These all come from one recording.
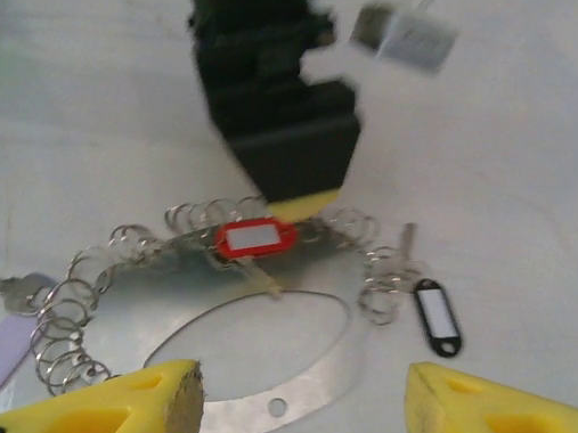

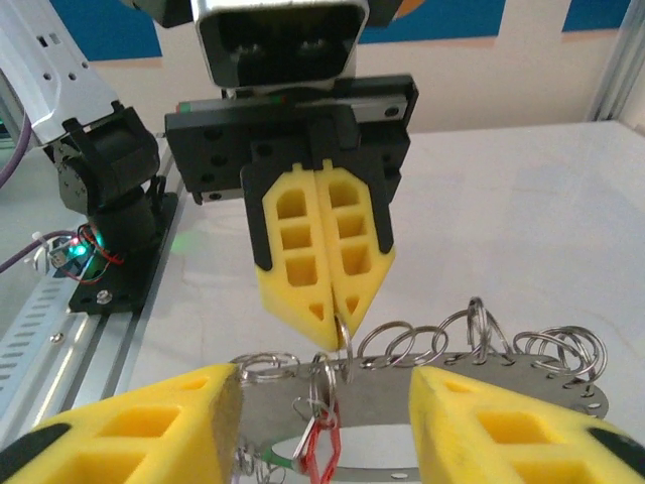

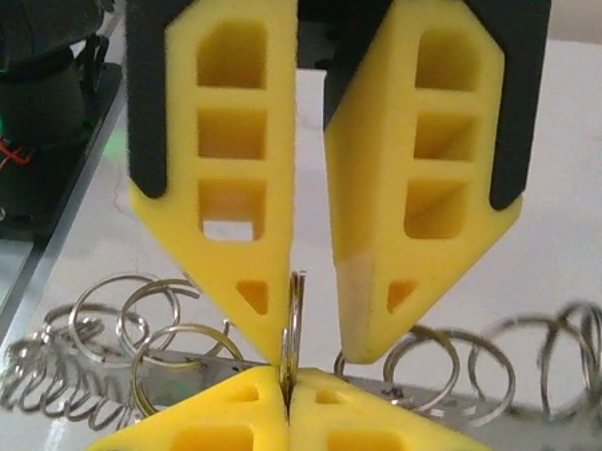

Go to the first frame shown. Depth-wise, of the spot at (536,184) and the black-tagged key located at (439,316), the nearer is the black-tagged key located at (439,316).
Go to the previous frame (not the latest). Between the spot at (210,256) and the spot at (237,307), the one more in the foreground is the spot at (237,307).
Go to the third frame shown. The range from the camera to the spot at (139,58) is 7.6 cm.
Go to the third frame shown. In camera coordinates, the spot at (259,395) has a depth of 8.1 cm.
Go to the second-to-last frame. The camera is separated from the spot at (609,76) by 68.9 cm.
